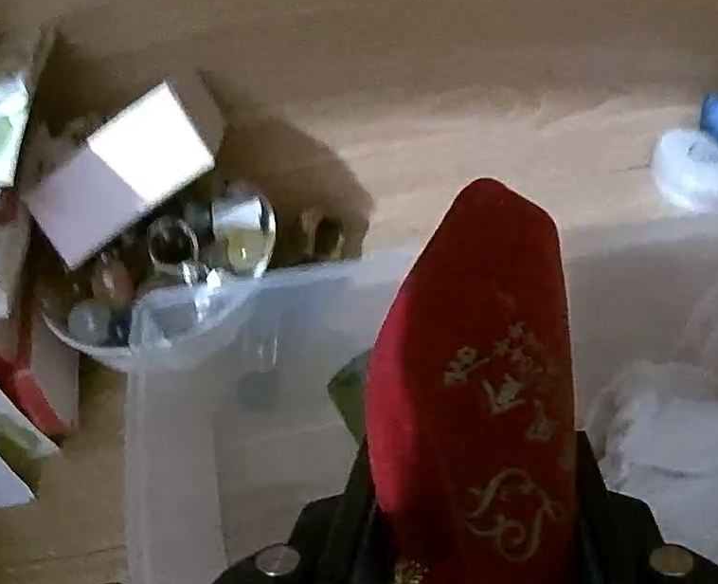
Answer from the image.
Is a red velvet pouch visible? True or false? true
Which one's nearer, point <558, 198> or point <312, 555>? point <312, 555>
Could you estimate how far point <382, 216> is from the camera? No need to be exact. around 326 mm
